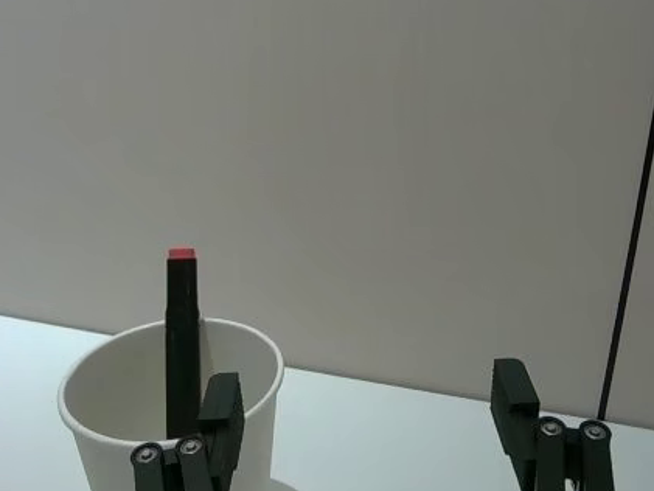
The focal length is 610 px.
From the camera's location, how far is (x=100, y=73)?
41.5cm

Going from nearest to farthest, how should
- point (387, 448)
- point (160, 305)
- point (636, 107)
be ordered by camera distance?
point (636, 107)
point (387, 448)
point (160, 305)

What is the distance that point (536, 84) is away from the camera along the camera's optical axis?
0.322m

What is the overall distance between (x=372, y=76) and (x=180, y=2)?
0.424 feet

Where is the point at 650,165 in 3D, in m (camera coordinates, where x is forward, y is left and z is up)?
(0.321, -0.175, 0.043)

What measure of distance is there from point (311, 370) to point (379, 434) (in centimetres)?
10.1

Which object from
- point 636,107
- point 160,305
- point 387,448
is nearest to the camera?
point 636,107

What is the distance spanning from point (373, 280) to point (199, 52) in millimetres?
186

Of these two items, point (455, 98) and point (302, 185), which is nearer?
point (455, 98)

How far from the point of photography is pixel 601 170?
331mm

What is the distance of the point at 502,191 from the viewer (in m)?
0.356

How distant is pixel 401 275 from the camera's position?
15.93 inches

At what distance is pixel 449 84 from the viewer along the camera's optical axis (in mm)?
338

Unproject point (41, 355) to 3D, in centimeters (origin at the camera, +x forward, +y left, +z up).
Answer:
(46.0, 20.8, -7.9)

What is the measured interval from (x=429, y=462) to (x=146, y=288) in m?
0.253

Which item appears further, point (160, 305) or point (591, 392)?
point (160, 305)

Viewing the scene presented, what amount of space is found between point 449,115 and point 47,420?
31.2cm

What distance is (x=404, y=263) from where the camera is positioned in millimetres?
400

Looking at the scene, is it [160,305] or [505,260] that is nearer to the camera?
[505,260]

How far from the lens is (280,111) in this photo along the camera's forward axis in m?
0.382

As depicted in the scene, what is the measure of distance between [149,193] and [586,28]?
1.007 ft

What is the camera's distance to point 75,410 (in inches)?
9.44

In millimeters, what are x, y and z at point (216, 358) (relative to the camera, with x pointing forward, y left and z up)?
(298, 52, -53)
